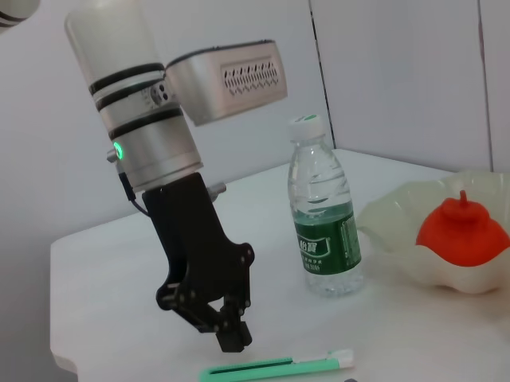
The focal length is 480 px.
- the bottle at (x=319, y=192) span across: 56 millimetres.
